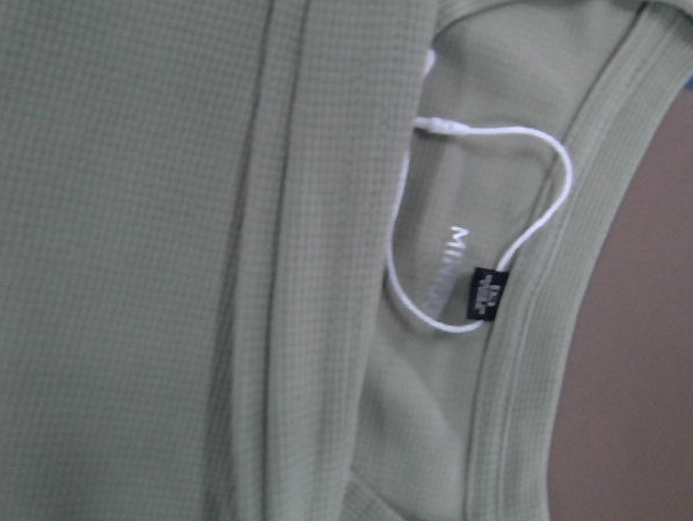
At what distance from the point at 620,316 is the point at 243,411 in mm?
112

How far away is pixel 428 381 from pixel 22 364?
105mm

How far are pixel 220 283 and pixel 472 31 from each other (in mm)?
92

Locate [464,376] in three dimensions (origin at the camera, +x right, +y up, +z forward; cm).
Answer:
(3.4, -3.3, 15.4)

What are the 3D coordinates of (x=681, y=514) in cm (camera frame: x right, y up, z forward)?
(10.8, -8.2, 17.3)

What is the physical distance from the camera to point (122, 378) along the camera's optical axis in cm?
13.5

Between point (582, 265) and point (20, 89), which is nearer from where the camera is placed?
point (20, 89)

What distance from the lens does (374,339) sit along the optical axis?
5.81 inches

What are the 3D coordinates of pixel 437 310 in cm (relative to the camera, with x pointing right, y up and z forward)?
(2.5, -1.4, 14.9)

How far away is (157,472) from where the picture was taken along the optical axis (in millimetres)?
139

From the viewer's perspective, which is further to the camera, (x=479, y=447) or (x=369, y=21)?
(x=479, y=447)

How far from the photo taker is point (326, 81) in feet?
0.428

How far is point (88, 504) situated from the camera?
137 mm

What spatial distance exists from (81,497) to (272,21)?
129mm

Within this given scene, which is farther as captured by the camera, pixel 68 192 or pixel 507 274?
pixel 507 274

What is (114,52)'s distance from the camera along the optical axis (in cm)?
12.5

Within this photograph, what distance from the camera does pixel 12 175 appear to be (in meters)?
0.125

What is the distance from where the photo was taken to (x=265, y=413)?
0.448ft

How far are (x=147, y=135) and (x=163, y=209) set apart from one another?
1.8 cm

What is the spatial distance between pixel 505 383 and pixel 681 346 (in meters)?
0.057

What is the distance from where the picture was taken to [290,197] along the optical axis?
13.2cm
